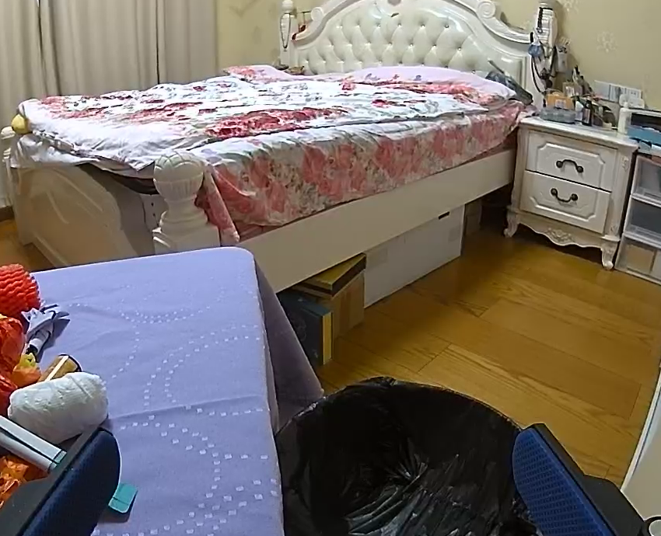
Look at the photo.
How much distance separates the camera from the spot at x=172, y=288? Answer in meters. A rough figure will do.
0.45 m, roughly.

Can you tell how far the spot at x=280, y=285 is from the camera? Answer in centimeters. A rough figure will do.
About 115 cm from the camera.

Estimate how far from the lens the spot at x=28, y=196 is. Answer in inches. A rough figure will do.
Roughly 74 in from the viewpoint.

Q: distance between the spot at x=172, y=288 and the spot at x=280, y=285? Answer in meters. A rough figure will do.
Straight line: 0.71 m.

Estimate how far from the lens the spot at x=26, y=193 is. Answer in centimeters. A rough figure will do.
189 cm or so.

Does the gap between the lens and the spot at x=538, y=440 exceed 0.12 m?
Nope.

